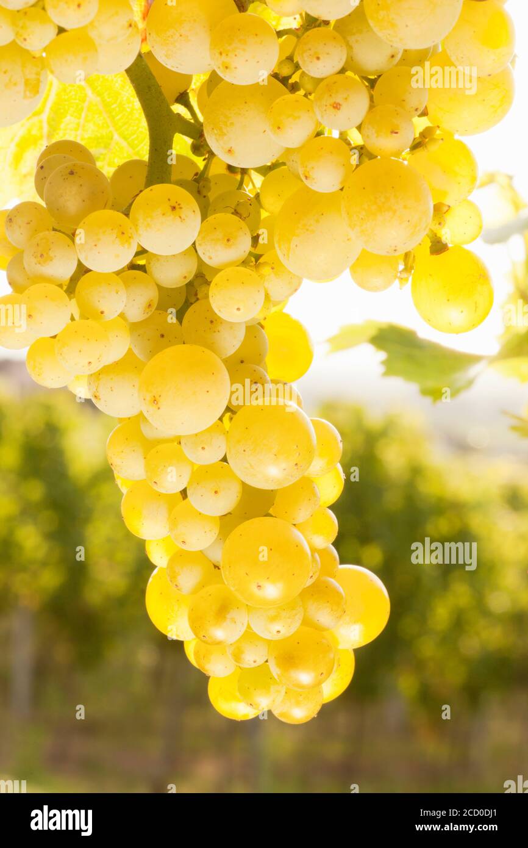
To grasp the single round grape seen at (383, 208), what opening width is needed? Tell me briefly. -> I'd say 0.016 m.
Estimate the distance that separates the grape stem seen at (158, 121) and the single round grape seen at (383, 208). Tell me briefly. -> Estimated: 0.048 m.
